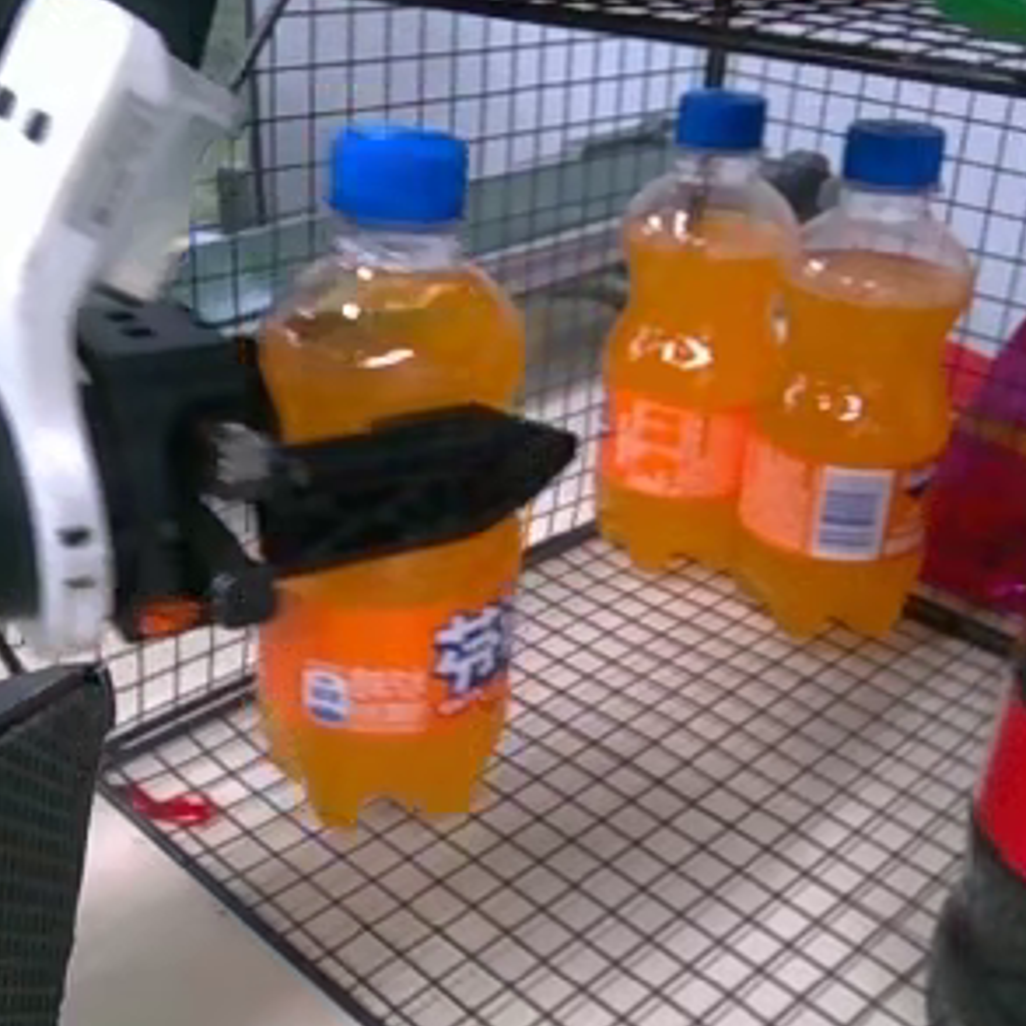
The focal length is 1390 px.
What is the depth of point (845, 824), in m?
0.38
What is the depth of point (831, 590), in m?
0.44
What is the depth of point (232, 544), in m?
0.26
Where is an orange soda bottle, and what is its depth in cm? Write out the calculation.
Position in the image: (691, 365)
Edge pixels: (667, 560), (727, 91)
Size in pixels = √((727 - 667)² + (560 - 91)²) = 473 px
Physical size ≈ 15.4 cm
Depth = focal length · physical size / size in pixels = 1390 · 15.4 / 473 = 45.3 cm
